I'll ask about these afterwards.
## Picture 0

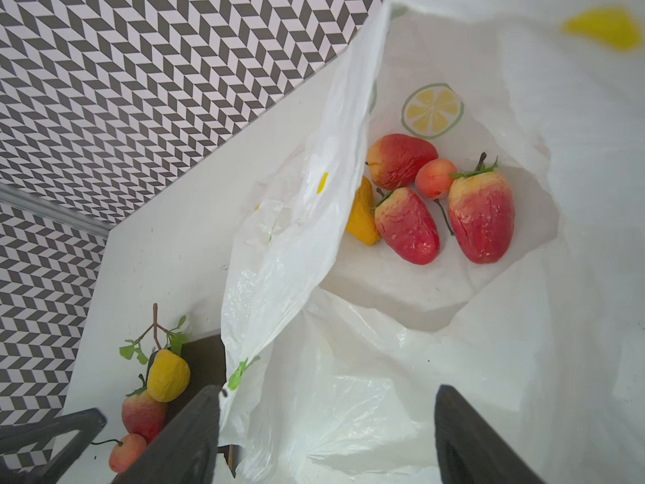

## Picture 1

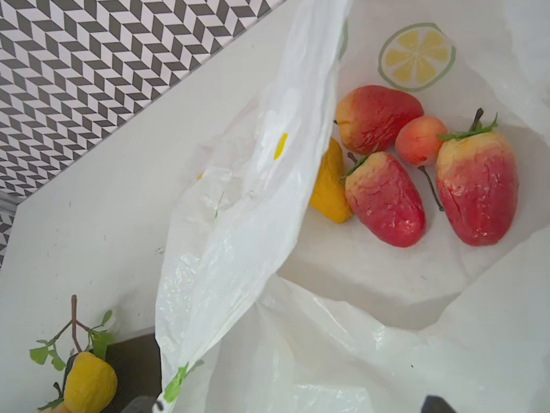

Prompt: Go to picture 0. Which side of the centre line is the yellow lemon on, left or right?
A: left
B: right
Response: A

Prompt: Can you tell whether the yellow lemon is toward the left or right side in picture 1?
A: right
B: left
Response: B

